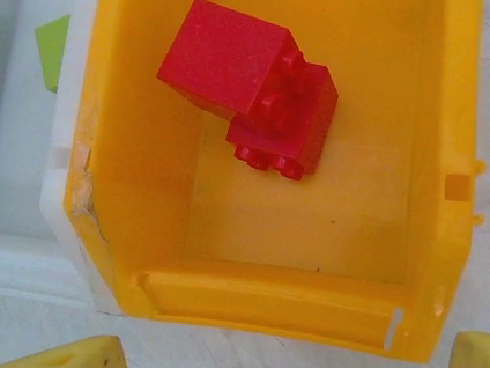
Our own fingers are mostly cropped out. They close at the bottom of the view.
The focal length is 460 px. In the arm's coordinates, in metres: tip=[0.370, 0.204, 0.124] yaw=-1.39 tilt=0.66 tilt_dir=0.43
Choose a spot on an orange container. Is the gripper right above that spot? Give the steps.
Orange container: pixel (347, 257)
Where the gripper would land: (322, 321)
Gap right in the image ≈ 0.007 m
Gap up in the image ≈ 0.023 m
Image right, in the arm's axes = (cos(yaw), sin(yaw)) = (cos(-1.39), sin(-1.39)) = (0.180, -0.984)
Image up, in the arm's axes = (-sin(yaw), cos(yaw)) = (0.984, 0.180)
Move = gap right × image right + gap up × image up = 0.007 × (0.180, -0.984) + 0.023 × (0.984, 0.180) = (0.024, -0.003) m
Target = tip + move = (0.370, 0.204) + (0.024, -0.003) = (0.394, 0.201) m
Length of the move = √(0.024² + (-0.003)²) = 0.024 m
Lined up (within 0.02 m)? 0.024 ≥ 0.02, so no
